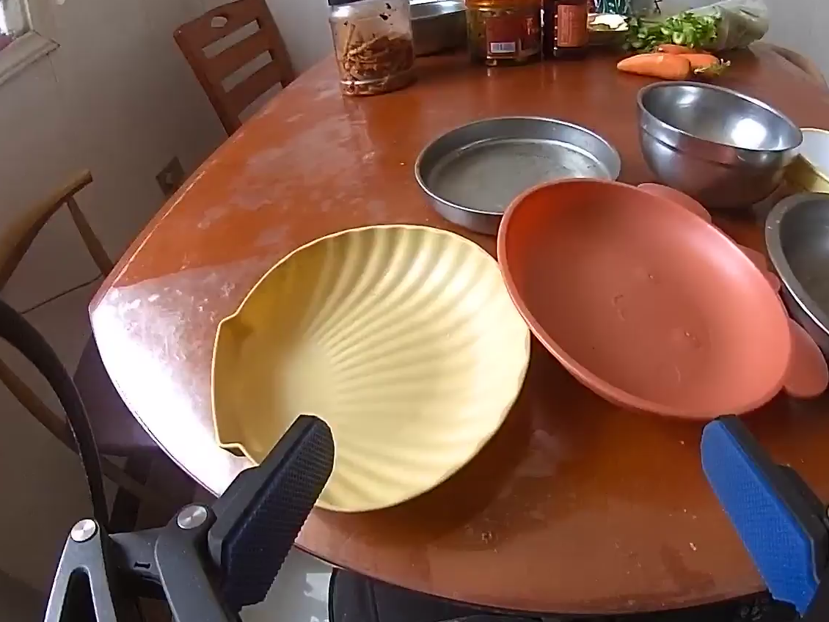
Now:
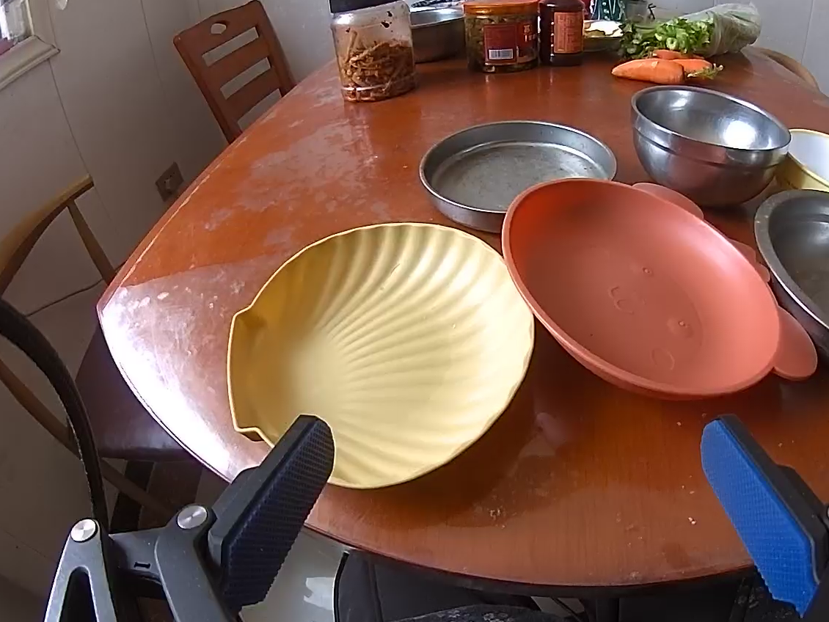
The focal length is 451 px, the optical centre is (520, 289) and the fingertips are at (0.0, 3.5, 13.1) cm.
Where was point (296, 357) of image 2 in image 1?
[283, 366]
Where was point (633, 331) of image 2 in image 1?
[637, 343]
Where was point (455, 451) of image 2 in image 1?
[446, 473]
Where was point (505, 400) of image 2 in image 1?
[498, 419]
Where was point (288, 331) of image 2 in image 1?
[276, 338]
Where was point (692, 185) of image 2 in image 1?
[700, 187]
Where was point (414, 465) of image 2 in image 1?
[402, 487]
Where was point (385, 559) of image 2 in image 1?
[372, 581]
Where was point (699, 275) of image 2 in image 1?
[707, 282]
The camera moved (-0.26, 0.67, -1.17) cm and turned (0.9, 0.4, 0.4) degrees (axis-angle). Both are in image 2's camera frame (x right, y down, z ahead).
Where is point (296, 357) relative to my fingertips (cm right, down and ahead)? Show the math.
Same point in image 1: (283, 366)
Lens distortion: too large to triangulate
Estimated depth ≈ 20.3 cm
Right of the camera ≈ -11.2 cm
Down from the camera ≈ 3.4 cm
From the fingertips = (right, down, depth) - fingertips = (-11.2, 3.4, 20.3) - (0.0, 3.5, 13.1) = (-11.2, -0.1, 7.2) cm
Between the fingers? no
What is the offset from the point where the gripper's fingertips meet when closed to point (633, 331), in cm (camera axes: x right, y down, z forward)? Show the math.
Same point in image 1: (637, 343)
Lens distortion: small
With the camera's turn undone = (637, 343) rotated by (-0.9, -0.4, -0.4) degrees = (634, 349)
Shift in y = 349 - 331 = 18 px
Pixels from centre = 349 - 289 = 60 px
Depth = (focal length × move down - pixels from centre × move ahead) / shift = (451 × 0.67 - 60 × (-1.17)) / 18 = (302.17 - (-70.2)) / 18 = 372.37 / 18 = 20.7 cm
Right of the camera = (x - centre x) × depth / focal length = (633 - 520) × 20.7 / 451 = 5.2 cm
Down from the camera = (y - centre y) × depth / focal length = (331 - 289) × 20.7 / 451 = 1.9 cm
From the fingertips = (right, down, depth) - fingertips = (5.2, 1.9, 20.7) - (0.0, 3.5, 13.1) = (5.2, -1.6, 7.6) cm
Between the fingers? no
